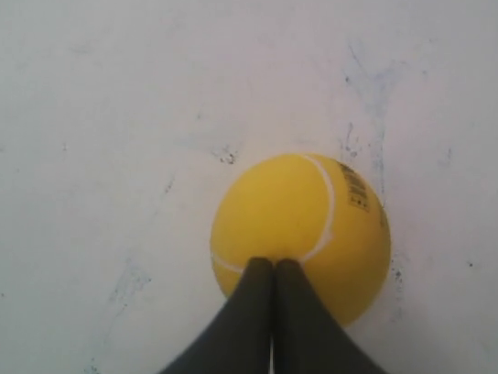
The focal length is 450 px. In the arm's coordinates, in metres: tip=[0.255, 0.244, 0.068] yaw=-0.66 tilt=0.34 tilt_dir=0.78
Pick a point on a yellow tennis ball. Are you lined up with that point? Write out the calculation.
Yellow tennis ball: pixel (298, 221)
Spot straight below the gripper: (263, 253)
Offset right in the picture ≈ 0.009 m
Offset up in the picture ≈ 0.018 m
Picture right, in the arm's axes = (cos(yaw), sin(yaw)) = (cos(-0.66), sin(-0.66)) = (0.790, -0.613)
Picture up, in the arm's axes = (-sin(yaw), cos(yaw)) = (0.613, 0.790)
Move = offset right × picture right + offset up × picture up = 0.009 × (0.790, -0.613) + 0.018 × (0.613, 0.790) = (0.018, 0.009) m
New position = tip + move = (0.255, 0.244) + (0.018, 0.009) = (0.273, 0.253) m
Length of the move = √(0.018² + 0.009²) = 0.02012 m
Lined up (within 0.02 m)? 0.02012 ≥ 0.02, so no
